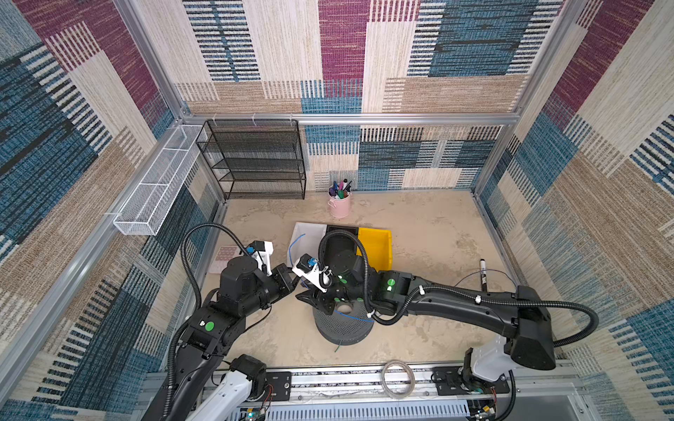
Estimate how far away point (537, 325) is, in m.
0.414
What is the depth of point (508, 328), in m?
0.431
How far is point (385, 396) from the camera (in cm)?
72.7
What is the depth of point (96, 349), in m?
0.611
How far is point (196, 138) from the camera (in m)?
0.876
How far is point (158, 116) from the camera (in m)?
0.859
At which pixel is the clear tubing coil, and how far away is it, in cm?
(394, 395), 70.8 cm
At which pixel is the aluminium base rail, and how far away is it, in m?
(410, 394), 0.725 m
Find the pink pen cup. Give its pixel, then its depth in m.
(339, 208), 1.095 m
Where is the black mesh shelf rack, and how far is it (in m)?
(252, 159), 1.128 m
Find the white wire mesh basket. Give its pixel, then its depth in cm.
(144, 213), 71.2 cm
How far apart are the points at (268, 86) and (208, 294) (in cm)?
70.4
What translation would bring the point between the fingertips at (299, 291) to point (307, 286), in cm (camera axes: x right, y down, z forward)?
2.0, -1.0, 0.6
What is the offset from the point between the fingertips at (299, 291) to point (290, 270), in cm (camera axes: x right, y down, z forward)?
-0.6, -6.9, -8.2
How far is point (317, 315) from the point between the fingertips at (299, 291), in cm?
16.9
